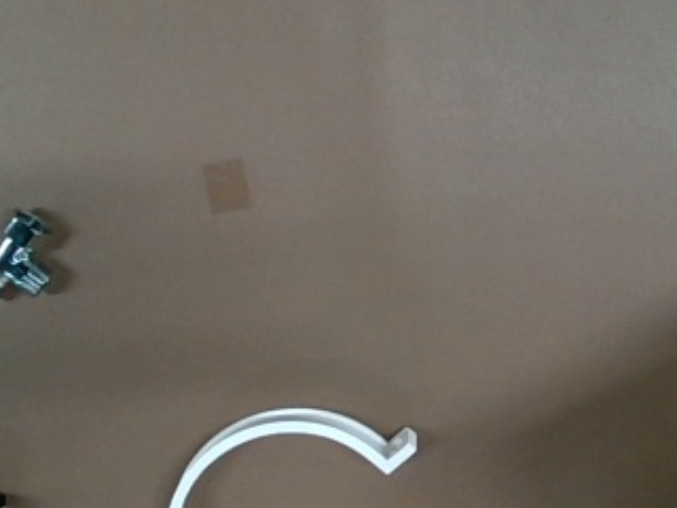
> Looking at this photo, what's the depth of the strip located at x=202, y=466?
[A] 20 inches
[B] 11 inches
A
> Find the distance between pixel x=244, y=312 and the camera.
[A] 20 inches
[B] 9 inches
A
> Tell me how far into the scene pixel x=419, y=66 sits, measured from the camera.
[A] 35 inches
[B] 19 inches
B
> What's the depth to pixel x=415, y=439?
[A] 20 inches
[B] 38 inches
[C] 11 inches
A
